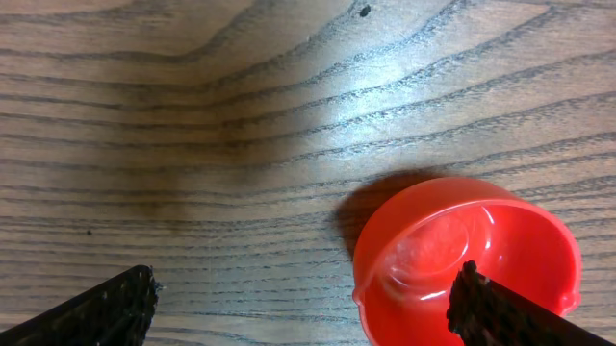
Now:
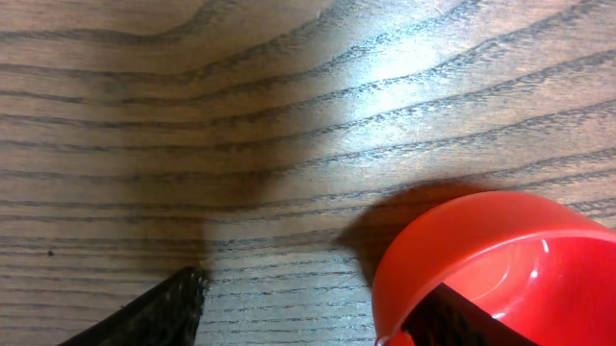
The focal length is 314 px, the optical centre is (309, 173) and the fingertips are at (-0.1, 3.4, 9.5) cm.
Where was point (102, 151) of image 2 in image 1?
[134, 147]
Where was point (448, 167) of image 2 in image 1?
[414, 160]
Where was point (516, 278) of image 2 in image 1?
[475, 249]
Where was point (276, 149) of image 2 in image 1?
[275, 145]
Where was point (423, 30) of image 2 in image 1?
[391, 50]
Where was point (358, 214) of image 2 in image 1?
[342, 199]
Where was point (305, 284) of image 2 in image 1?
[300, 259]
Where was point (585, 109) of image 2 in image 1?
[524, 112]
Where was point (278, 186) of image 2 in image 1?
[276, 176]
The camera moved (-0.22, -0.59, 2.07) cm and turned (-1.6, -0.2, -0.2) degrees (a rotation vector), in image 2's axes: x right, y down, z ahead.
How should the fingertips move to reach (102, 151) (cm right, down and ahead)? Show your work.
Match in image 1: (134, 147)
Lens distortion: small
Without the rotation = (134, 147) rotated by (1.6, 0.2, 0.2) degrees = (135, 138)
Disparity in x = 135 - 102 = 33 px
Pixels from centre = 135 - 309 = -174 px
Depth = (focal length × move right - pixels from centre × move ahead) / disparity = (314 × (-0.22) - (-174) × 2.07) / 33 = (-69.08 - (-360.18)) / 33 = 291.1 / 33 = 8.8 cm
Right of the camera = (x - centre x) × depth / focal length = (102 - 309) × 8.8 / 314 = -5.8 cm
Down from the camera = (y - centre y) × depth / focal length = (151 - 173) × 8.8 / 314 = -0.6 cm
Offset = (right, down, depth) - fingertips = (-5.8, -0.6, 8.8) - (-0.1, 3.4, 9.5) = (-5.7, -4.0, -0.7) cm
Between the fingers? no
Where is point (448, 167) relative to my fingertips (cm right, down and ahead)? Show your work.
Match in image 1: (414, 160)
Lens distortion: small
Without the rotation = (414, 160) rotated by (1.6, 0.2, 0.2) degrees = (415, 152)
Disparity in x = 415 - 448 = -33 px
Pixels from centre = 415 - 309 = 106 px
Depth = (focal length × move right - pixels from centre × move ahead) / disparity = (314 × (-0.22) - 106 × 2.07) / (-33) = (-69.08 - 219.42) / (-33) = -288.5 / (-33) = 8.7 cm
Right of the camera = (x - centre x) × depth / focal length = (448 - 309) × 8.7 / 314 = 3.9 cm
Down from the camera = (y - centre y) × depth / focal length = (167 - 173) × 8.7 / 314 = -0.2 cm
Offset = (right, down, depth) - fingertips = (3.9, -0.2, 8.7) - (-0.1, 3.4, 9.5) = (4.0, -3.6, -0.8) cm
Between the fingers? no
